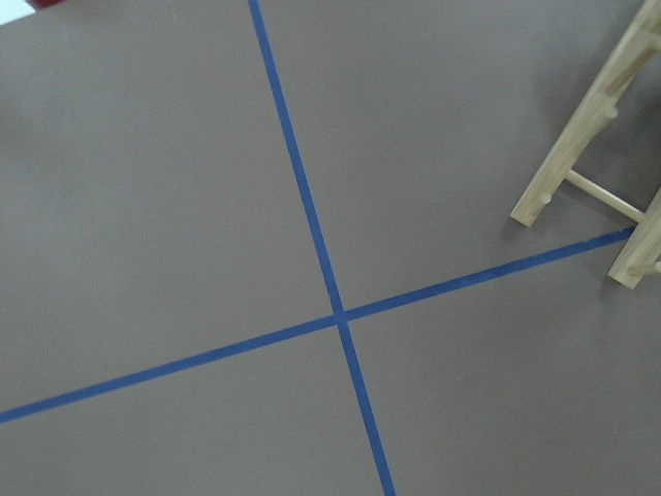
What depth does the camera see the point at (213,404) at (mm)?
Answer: 457 mm
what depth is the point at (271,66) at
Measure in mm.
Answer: 492 mm
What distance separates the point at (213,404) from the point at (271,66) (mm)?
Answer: 341 mm
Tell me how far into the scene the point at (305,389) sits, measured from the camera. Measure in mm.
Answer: 451 mm
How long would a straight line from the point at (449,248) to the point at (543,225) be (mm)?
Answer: 90 mm
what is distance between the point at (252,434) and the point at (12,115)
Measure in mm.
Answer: 419 mm
